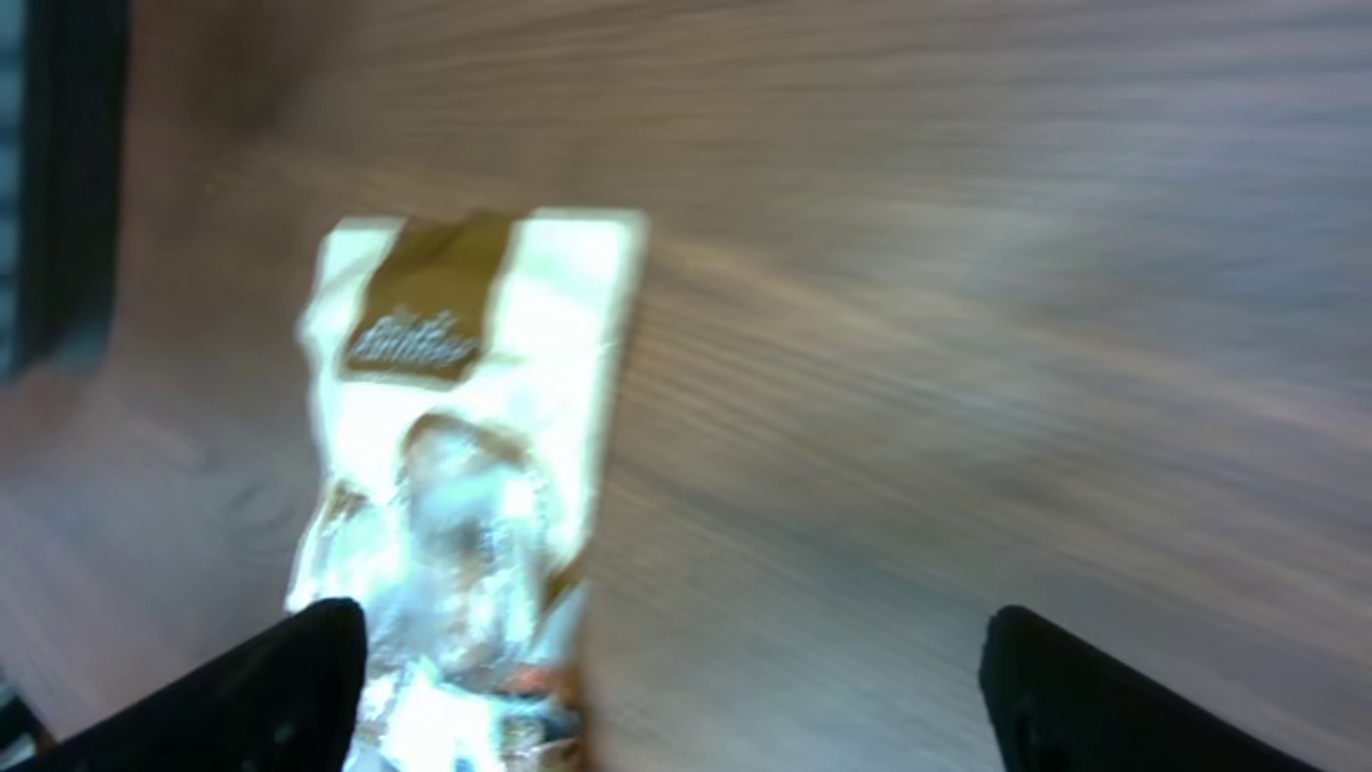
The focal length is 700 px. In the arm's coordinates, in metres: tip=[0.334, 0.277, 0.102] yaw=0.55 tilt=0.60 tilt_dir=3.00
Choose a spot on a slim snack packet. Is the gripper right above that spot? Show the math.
Slim snack packet: pixel (459, 331)
Spot straight below the gripper: (868, 489)
Error right in the picture ≈ -0.133 m
Error up in the picture ≈ 0.043 m
Picture right, in the arm's axes = (cos(yaw), sin(yaw)) = (cos(0.55), sin(0.55)) = (0.853, 0.523)
Picture up, in the arm's axes = (-sin(yaw), cos(yaw)) = (-0.523, 0.853)
Move = error right * picture right + error up * picture up = -0.133 * (0.853, 0.523) + 0.043 * (-0.523, 0.853) = (-0.136, -0.033) m
Goal = tip + move = (0.334, 0.277) + (-0.136, -0.033) = (0.198, 0.244) m
Length of the move = sqrt((-0.136)^2 + (-0.033)^2) = 0.140 m
Lined up (within 0.02 m)? 0.140 >= 0.02, so no
